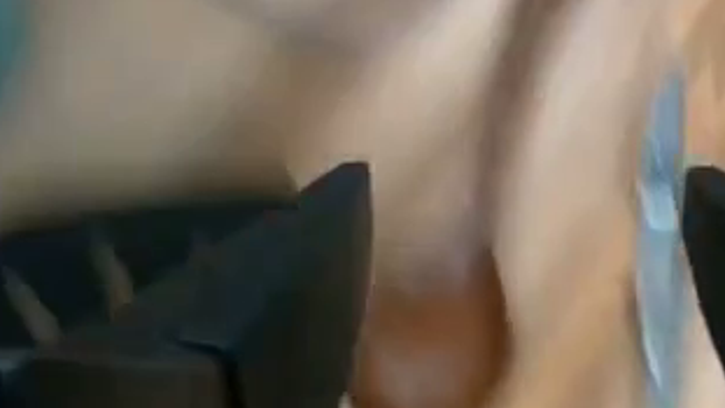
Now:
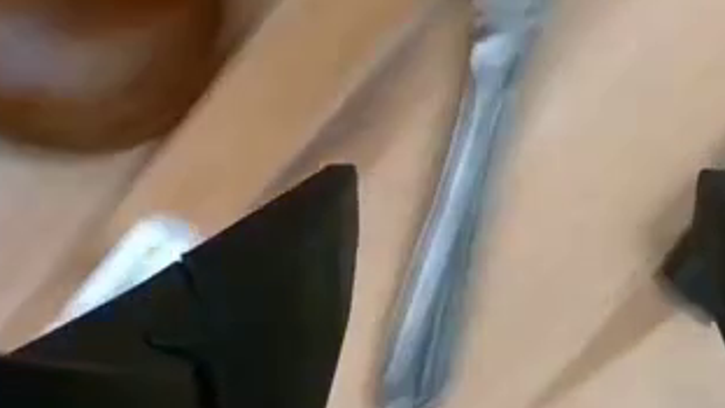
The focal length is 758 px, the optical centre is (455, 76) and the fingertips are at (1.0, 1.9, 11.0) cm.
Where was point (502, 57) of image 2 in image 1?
[661, 366]
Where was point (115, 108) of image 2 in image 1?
[441, 396]
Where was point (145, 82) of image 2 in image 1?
[461, 383]
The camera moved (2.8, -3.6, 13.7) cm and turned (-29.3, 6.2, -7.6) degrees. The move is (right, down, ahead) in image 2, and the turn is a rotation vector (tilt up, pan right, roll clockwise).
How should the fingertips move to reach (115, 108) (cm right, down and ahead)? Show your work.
Match in image 1: (441, 396)
Lens distortion: small
Without the rotation = (441, 396) rotated by (29.3, -6.2, 7.6) degrees = (346, -17)
Parallax in x = 346 - 115 = 231 px
Pixels from centre = 346 - 455 = -109 px
Depth = (focal length * move right - pixels from centre * move ahead) / parallax = (758 * 2.8 - (-109) * 13.7) / 231 = (2122.4 - (-1493.3)) / 231 = 3615.7 / 231 = 15.7 cm
Right of the camera = (x - centre x) * depth / focal length = (115 - 455) * 15.7 / 758 = -7.0 cm
Down from the camera = (y - centre y) * depth / focal length = (108 - 76) * 15.7 / 758 = 0.7 cm
From the fingertips = (right, down, depth) - fingertips = (-7.0, 0.7, 15.7) - (1.0, 1.9, 11.0) = (-8.0, -1.2, 4.7) cm
Would closing now pinch that exact spot? no
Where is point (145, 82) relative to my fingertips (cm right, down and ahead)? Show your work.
Match in image 1: (461, 383)
Lens distortion: small
Without the rotation = (461, 383) rotated by (29.3, -6.2, 7.6) degrees = (366, -26)
Parallax in x = 366 - 145 = 221 px
Pixels from centre = 366 - 455 = -89 px
Depth = (focal length * move right - pixels from centre * move ahead) / parallax = (758 * 2.8 - (-89) * 13.7) / 221 = (2122.4 - (-1219.3)) / 221 = 3341.7 / 221 = 15.1 cm
Right of the camera = (x - centre x) * depth / focal length = (145 - 455) * 15.1 / 758 = -6.2 cm
Down from the camera = (y - centre y) * depth / focal length = (82 - 76) * 15.1 / 758 = 0.1 cm
From the fingertips = (right, down, depth) - fingertips = (-6.2, 0.1, 15.1) - (1.0, 1.9, 11.0) = (-7.2, -1.8, 4.1) cm
Would closing now pinch that exact spot? no
